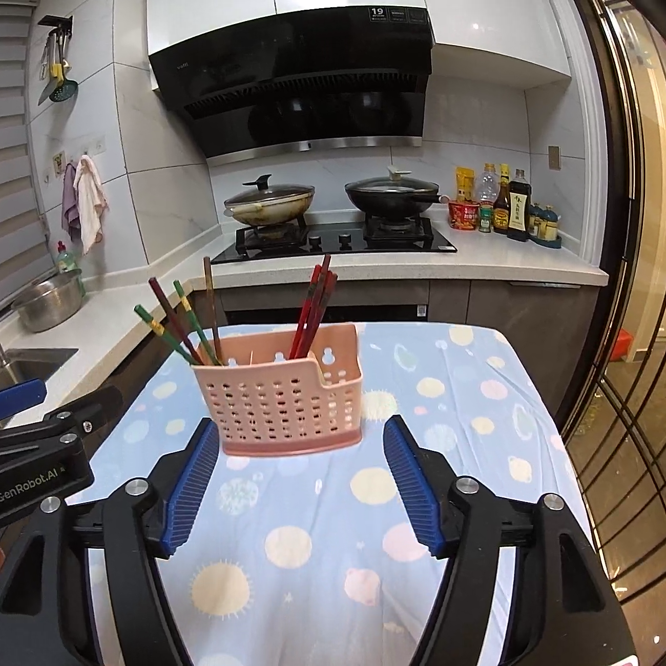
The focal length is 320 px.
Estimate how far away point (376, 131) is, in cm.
99.1
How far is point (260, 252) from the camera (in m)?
0.974
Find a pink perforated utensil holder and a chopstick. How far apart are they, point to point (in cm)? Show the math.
Pink perforated utensil holder: at (269, 406), depth ~ 34.8 cm
Chopstick: at (166, 336), depth ~ 29.5 cm
Offset across the image ~ 12.4 cm
Depth offset = 34.8 - 29.5 = 5.3 cm
Straight-line distance = sqrt(offset across the image**2 + depth offset**2) = sqrt(12.4**2 + 5.3**2) = 13.5 cm
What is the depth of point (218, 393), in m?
0.343
